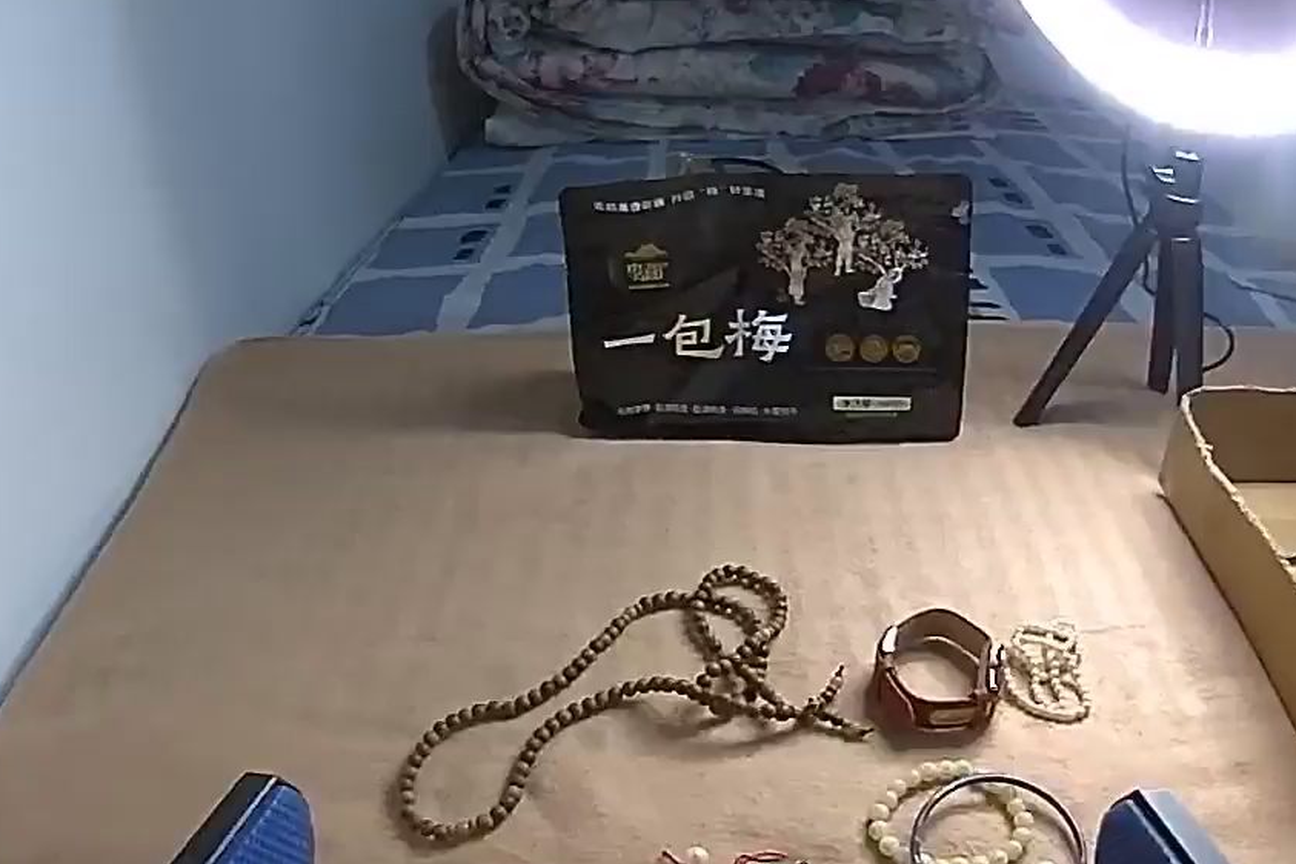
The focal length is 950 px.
If you read the photo like a line of English text, does the brown-strap watch come after or before the middle? Format: JSON
Answer:
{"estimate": "after"}
In an upside-down mirrored copy of this picture, flipped only top to bottom, which half holds the brown-strap watch: left or right? Format: JSON
Answer:
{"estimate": "right"}
